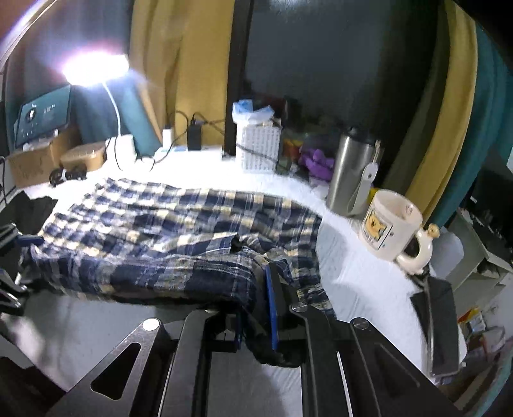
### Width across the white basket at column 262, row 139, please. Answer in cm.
9.6cm

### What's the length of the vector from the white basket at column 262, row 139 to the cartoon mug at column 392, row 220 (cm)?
31.1cm

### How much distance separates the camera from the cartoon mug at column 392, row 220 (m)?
0.237m

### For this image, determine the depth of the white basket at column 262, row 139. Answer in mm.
415mm

